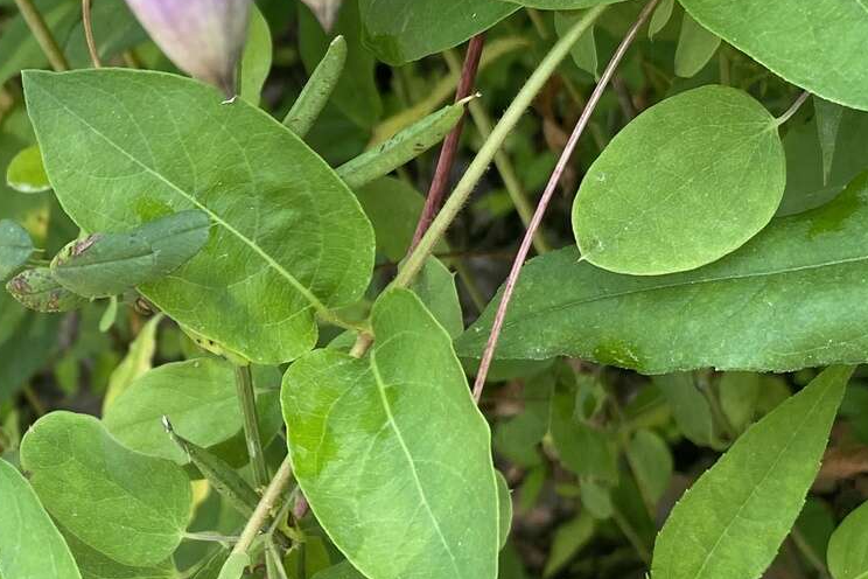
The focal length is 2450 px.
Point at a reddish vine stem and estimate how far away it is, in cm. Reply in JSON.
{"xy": [504, 313], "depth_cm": 26.1}
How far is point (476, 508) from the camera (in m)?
0.228
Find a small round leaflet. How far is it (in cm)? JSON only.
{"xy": [683, 185], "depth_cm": 24.8}
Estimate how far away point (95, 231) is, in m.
0.253
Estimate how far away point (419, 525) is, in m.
0.230
